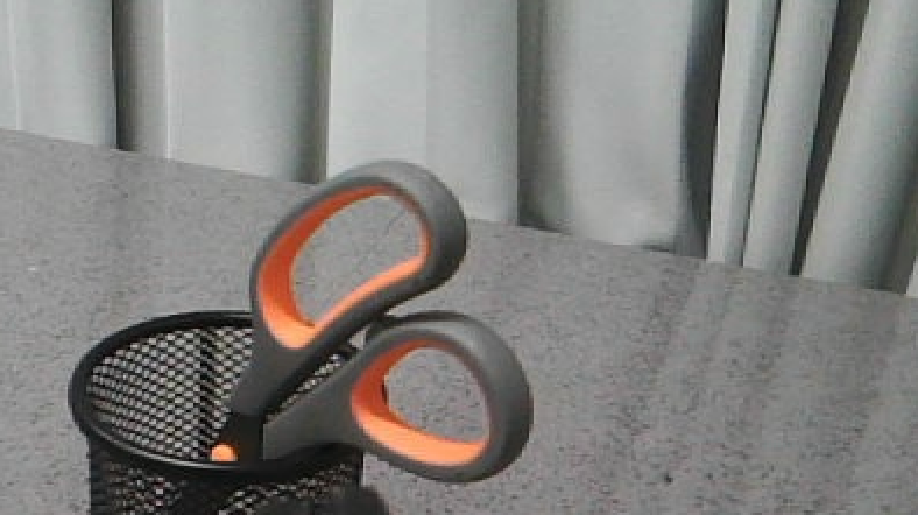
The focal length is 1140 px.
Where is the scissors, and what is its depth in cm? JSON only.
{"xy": [348, 411], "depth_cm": 27.0}
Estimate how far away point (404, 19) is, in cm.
70.1
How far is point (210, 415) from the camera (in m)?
0.37
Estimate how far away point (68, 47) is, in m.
0.78
